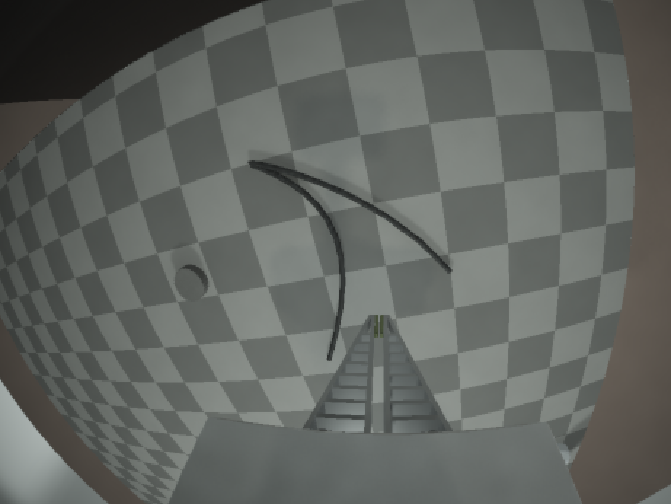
The depth of the cap at <191, 283> is 31.4 centimetres.
Looking through the camera, the point at <85, 305> is about 36.9 centimetres away.
The distance between the lens and the point at <16, 239> is 35.3 centimetres.
